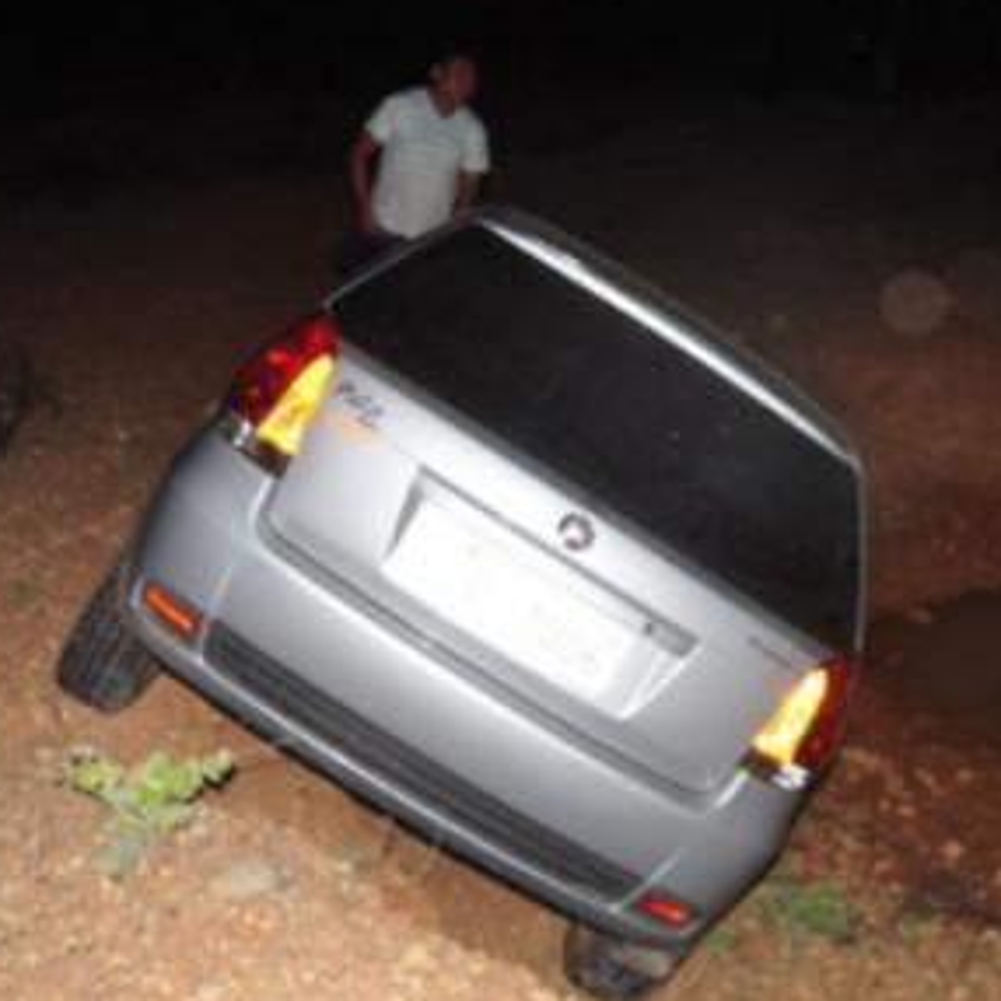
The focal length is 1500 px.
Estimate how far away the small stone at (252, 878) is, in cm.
375.6
